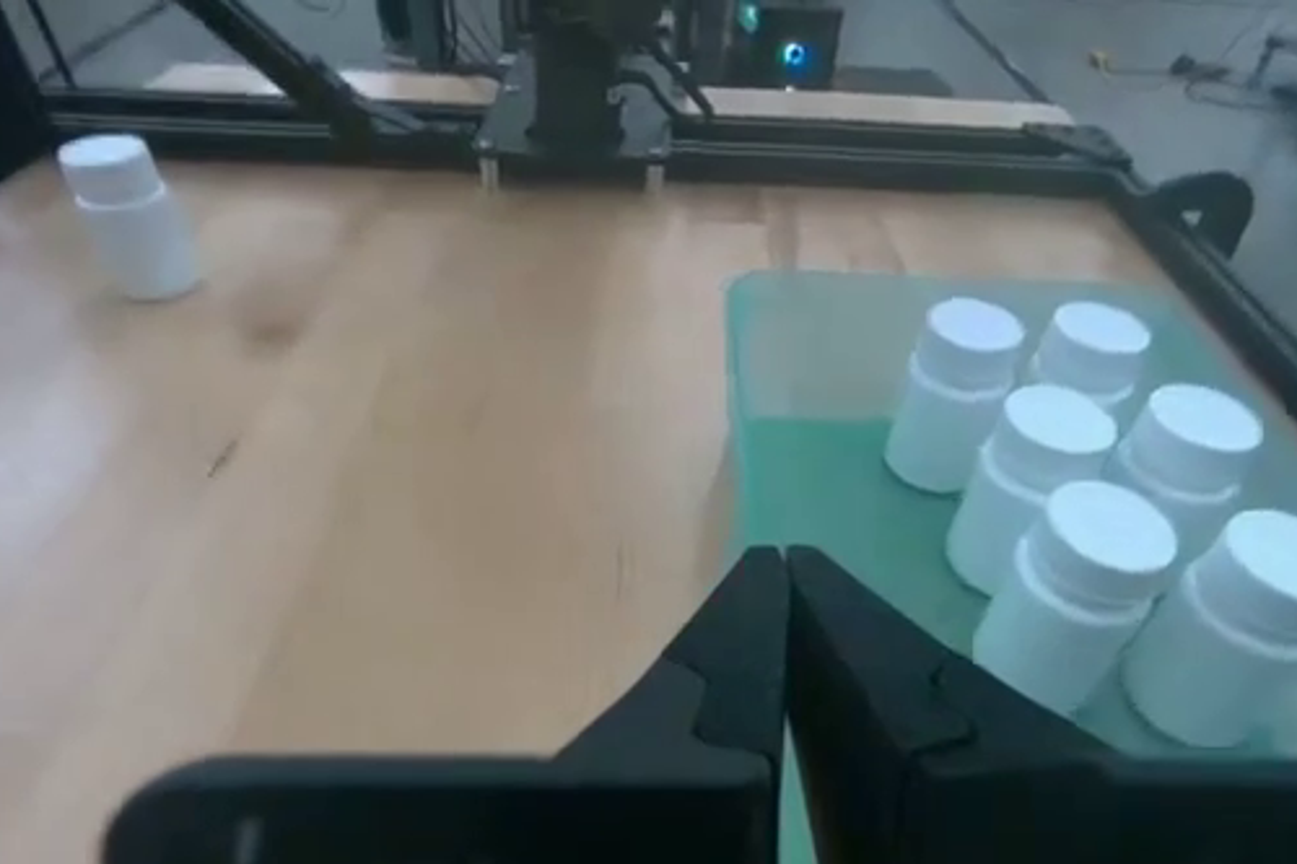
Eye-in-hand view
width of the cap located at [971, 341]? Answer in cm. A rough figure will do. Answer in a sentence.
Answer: To grasp the cap located at [971, 341], the gripper must open about 3 centimeters.
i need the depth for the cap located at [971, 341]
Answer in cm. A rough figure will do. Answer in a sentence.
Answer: Relative to the camera, the cap located at [971, 341] sits at a depth of 30 centimeters.
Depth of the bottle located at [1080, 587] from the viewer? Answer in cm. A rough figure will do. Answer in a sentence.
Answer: The z-distance from the camera to the bottle located at [1080, 587] is 23 centimeters.
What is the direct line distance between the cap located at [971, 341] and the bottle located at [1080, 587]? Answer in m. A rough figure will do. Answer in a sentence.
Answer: A string stretched from the cap located at [971, 341] to the bottle located at [1080, 587] would measure 0.10 meters.
